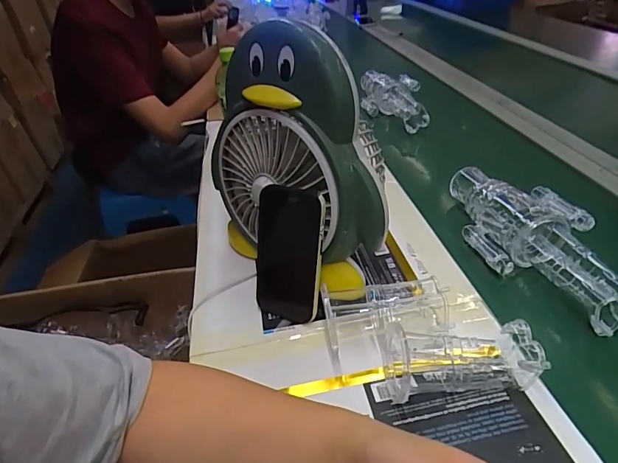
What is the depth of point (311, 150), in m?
0.43
